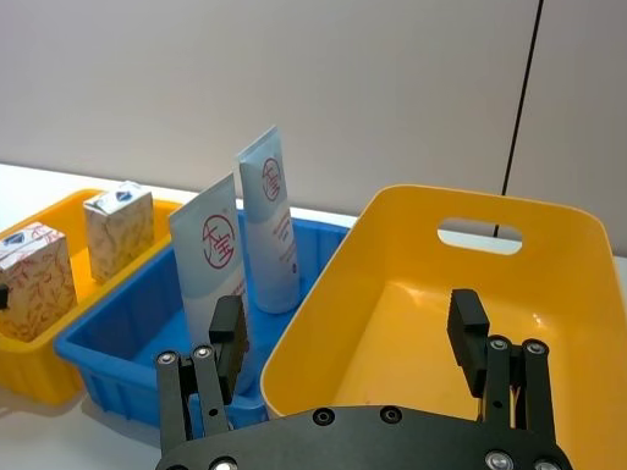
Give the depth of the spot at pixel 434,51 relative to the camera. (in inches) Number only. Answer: 20.8
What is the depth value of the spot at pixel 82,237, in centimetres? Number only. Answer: 56.5
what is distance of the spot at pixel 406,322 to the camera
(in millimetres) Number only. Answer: 458
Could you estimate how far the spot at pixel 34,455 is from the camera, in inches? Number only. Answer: 13.7
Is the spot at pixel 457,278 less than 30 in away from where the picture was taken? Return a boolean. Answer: True
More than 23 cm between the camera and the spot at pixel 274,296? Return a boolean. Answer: True
